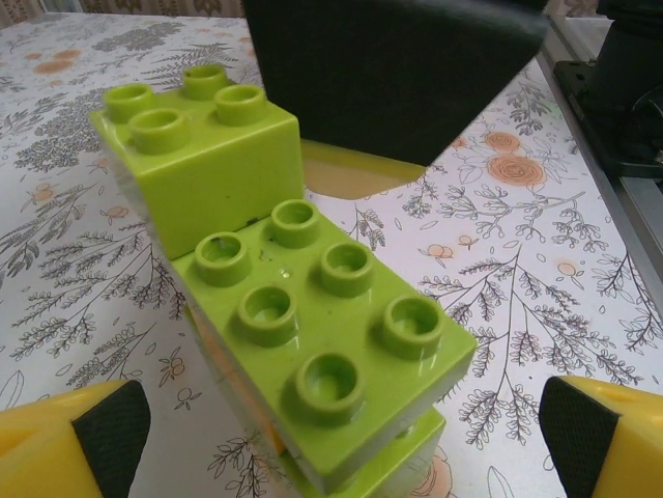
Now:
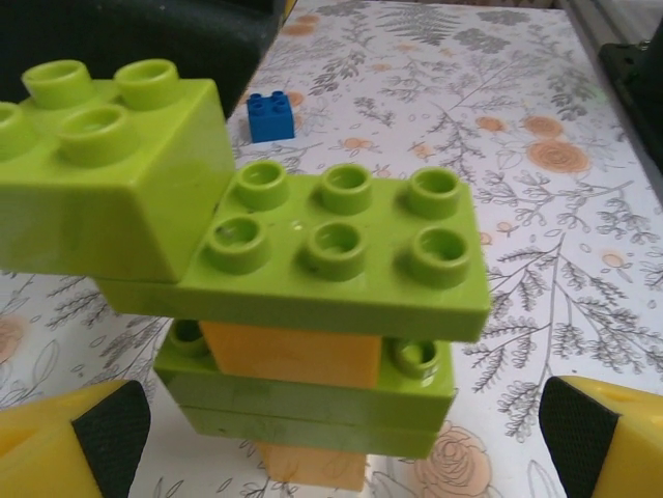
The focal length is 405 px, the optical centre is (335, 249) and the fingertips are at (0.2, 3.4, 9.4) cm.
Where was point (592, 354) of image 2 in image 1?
[547, 360]
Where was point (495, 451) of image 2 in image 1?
[456, 459]
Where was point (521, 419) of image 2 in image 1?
[480, 427]
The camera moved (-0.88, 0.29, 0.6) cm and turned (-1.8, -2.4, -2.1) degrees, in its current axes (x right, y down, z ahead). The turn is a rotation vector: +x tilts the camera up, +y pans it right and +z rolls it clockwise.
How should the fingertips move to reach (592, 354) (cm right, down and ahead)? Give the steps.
Same point in image 1: (547, 360)
Lens distortion: small
With the camera's turn undone = (547, 360) rotated by (1.8, 2.4, 2.1) degrees = (563, 357)
Parallax in x = 563 − 592 = -29 px
Pixels from centre = 563 − 335 = 228 px
Depth = (focal length × move right − pixels from centre × move ahead) ÷ parallax = (405 × (-0.88) − 228 × 0.6) ÷ (-29) = (-356.4 − 136.8) ÷ (-29) = -493.2 ÷ (-29) = 17.0 cm
Right of the camera = (x − centre x) × depth ÷ focal length = (592 − 335) × 17.0 ÷ 405 = 10.8 cm
Down from the camera = (y − centre y) × depth ÷ focal length = (354 − 249) × 17.0 ÷ 405 = 4.4 cm
From the fingertips = (right, down, depth) − fingertips = (10.8, 4.4, 17.0) − (0.2, 3.4, 9.4) = (10.6, 1.0, 7.6) cm
Would closing now pinch that exact spot? no
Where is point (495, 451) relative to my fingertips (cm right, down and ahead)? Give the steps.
Same point in image 1: (456, 459)
Lens distortion: small
With the camera's turn undone = (456, 459) rotated by (1.8, 2.4, 2.1) degrees = (465, 450)
Parallax in x = 465 − 495 = -30 px
Pixels from centre = 465 − 335 = 130 px
Depth = (focal length × move right − pixels from centre × move ahead) ÷ parallax = (405 × (-0.88) − 130 × 0.6) ÷ (-30) = (-356.4 − 78) ÷ (-30) = -434.4 ÷ (-30) = 14.5 cm
Right of the camera = (x − centre x) × depth ÷ focal length = (495 − 335) × 14.5 ÷ 405 = 5.7 cm
Down from the camera = (y − centre y) × depth ÷ focal length = (451 − 249) × 14.5 ÷ 405 = 7.2 cm
From the fingertips = (right, down, depth) − fingertips = (5.7, 7.2, 14.5) − (0.2, 3.4, 9.4) = (5.5, 3.8, 5.1) cm
Would closing now pinch that exact spot? no
